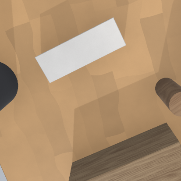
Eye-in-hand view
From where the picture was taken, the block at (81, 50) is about 32 centimetres away.
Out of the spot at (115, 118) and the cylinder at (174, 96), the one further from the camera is the spot at (115, 118).
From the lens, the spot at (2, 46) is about 36 centimetres away.
